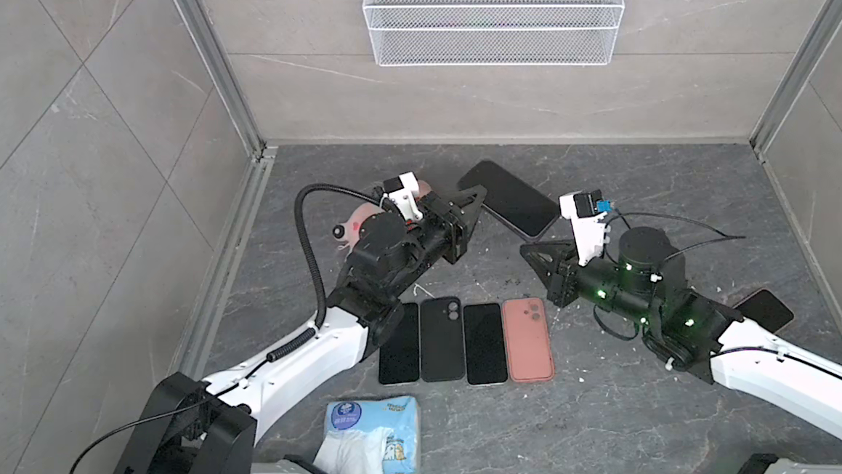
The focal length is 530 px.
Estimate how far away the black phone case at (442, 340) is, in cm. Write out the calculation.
Endpoints: (442, 297), (442, 382)
Physical span ≈ 15.0 cm
Span in the image = 382 - 297 = 85 px
Depth = focal length · physical span / span in the image = 530 · 15.0 / 85 = 93.5 cm
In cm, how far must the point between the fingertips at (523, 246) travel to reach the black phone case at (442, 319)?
28.3
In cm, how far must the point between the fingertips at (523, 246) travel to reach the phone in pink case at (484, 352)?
26.2
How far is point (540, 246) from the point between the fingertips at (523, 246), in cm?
4.0
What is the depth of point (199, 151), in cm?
102.9
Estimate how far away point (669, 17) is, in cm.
103.1
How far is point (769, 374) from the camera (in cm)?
51.6
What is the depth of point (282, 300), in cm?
97.7
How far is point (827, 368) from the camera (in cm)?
49.7
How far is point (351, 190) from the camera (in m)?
0.74
